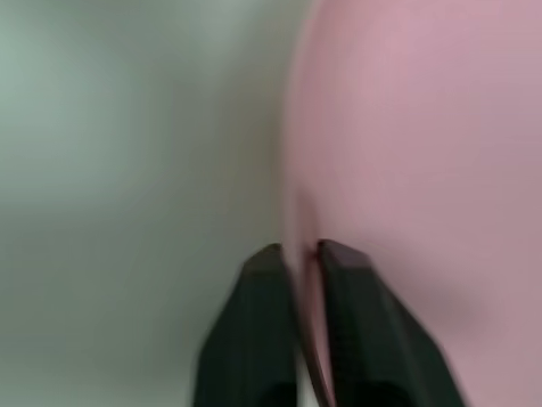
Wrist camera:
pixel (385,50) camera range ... 4.2 inches.
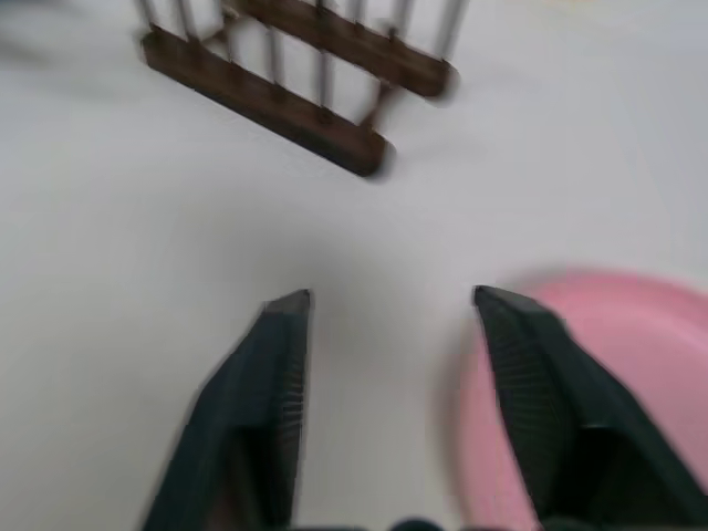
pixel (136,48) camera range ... 12.5 inches.
